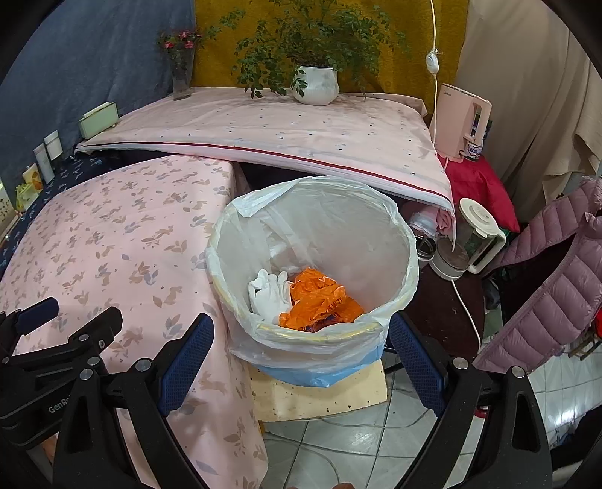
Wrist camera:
Which object has the greater depth, point (370, 224) or point (449, 304)? Answer: point (449, 304)
How far is point (240, 337) to point (219, 274)? Answer: about 75 millimeters
Distance from point (194, 125) to point (449, 304)? Answer: about 837 millimeters
Which has the larger depth value, point (131, 176) or point (219, 274)? Answer: point (131, 176)
